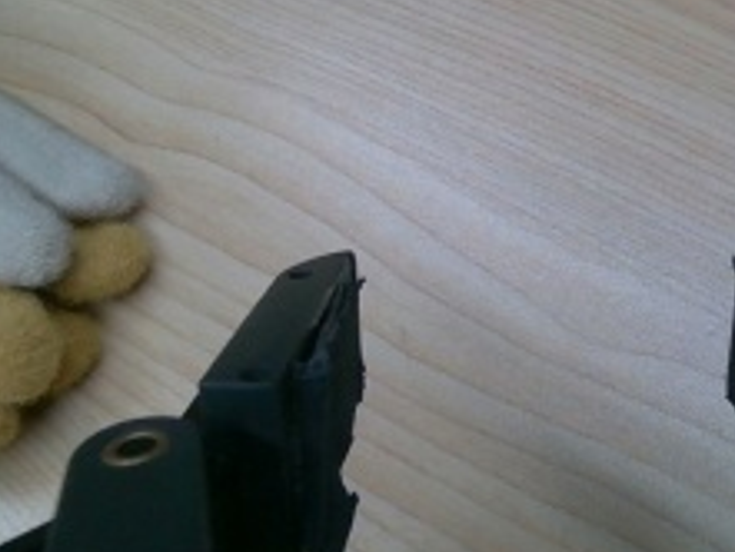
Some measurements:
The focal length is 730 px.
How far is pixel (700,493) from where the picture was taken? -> 0.134 meters
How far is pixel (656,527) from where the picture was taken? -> 0.133 meters
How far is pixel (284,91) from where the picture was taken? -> 0.198 meters
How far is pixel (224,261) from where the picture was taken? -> 0.179 meters
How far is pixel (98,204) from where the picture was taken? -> 0.180 meters
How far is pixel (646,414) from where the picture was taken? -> 0.142 meters
